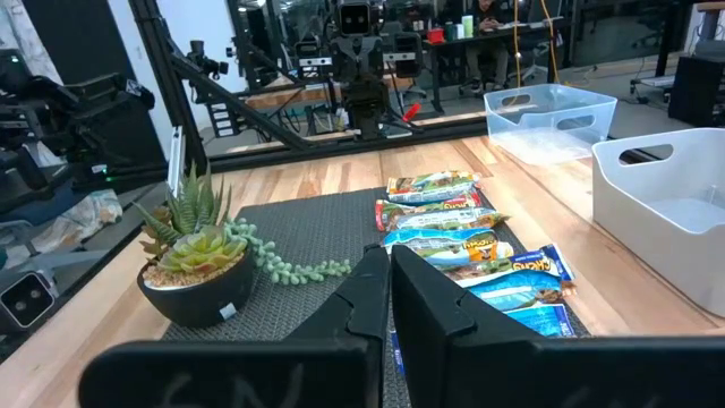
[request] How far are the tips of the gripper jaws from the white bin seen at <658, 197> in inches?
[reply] 17.6
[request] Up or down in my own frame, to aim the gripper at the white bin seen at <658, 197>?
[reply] down
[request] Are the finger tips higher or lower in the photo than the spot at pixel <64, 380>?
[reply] higher
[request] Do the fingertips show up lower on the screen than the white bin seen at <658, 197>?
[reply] yes
